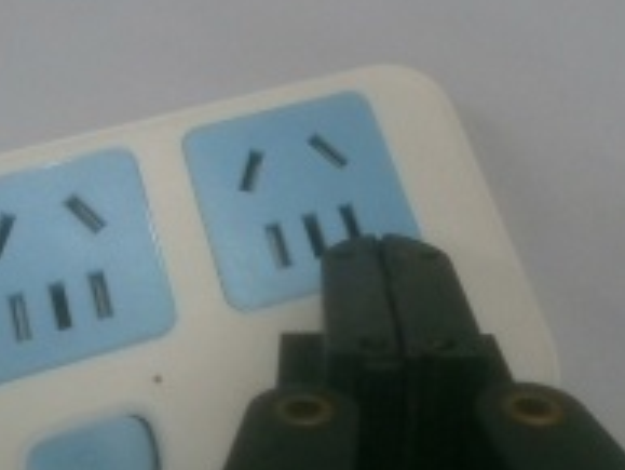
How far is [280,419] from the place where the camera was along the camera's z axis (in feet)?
0.231

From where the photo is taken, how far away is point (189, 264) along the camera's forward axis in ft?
0.376

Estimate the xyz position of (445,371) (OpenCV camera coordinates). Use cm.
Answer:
(1.5, 1.5, 7.7)

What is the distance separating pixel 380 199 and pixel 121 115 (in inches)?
2.69

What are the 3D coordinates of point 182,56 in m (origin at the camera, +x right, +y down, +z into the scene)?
(-0.030, -0.041, 0.164)

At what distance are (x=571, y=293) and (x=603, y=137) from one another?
40mm

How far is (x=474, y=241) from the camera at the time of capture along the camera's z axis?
120 mm

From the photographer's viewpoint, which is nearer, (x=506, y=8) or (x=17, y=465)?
(x=17, y=465)

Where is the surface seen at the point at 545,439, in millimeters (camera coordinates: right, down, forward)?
(22, 20, 67)

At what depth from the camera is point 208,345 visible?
0.110 meters

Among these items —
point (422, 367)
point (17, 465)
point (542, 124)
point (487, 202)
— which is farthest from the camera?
point (542, 124)

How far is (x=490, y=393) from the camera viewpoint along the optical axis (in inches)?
2.93

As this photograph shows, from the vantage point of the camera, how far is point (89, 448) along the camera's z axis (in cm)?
10.2

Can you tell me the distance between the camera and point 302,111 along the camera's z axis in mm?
126

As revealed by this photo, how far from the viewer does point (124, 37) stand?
6.51 inches

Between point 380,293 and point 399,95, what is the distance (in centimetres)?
5.4

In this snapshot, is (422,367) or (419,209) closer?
(422,367)

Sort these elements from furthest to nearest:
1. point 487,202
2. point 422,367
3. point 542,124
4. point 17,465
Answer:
1. point 542,124
2. point 487,202
3. point 17,465
4. point 422,367

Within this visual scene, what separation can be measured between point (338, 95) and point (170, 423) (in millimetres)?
64

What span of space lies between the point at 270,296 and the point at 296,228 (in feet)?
0.041

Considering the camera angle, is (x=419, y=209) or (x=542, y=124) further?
(x=542, y=124)

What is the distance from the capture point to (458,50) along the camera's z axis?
6.69 inches
